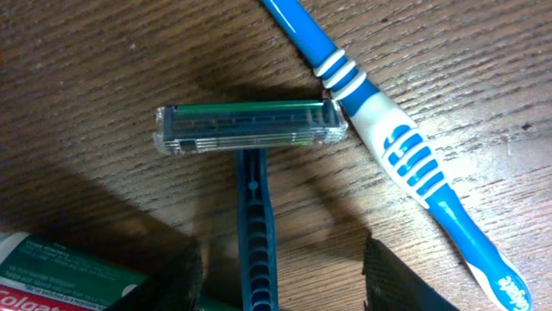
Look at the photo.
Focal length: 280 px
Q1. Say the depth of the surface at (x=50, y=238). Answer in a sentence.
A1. The camera is separated from the surface at (x=50, y=238) by 9.1 cm.

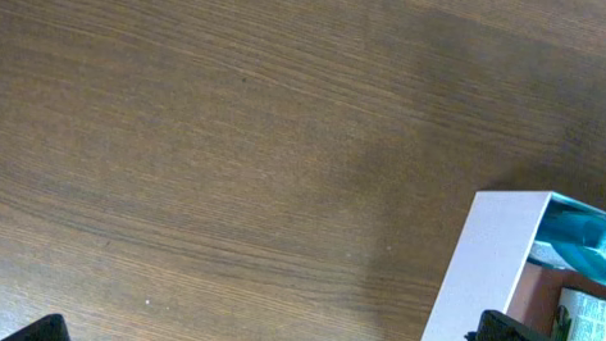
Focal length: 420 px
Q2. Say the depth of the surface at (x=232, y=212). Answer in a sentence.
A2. The camera is separated from the surface at (x=232, y=212) by 35.3 cm.

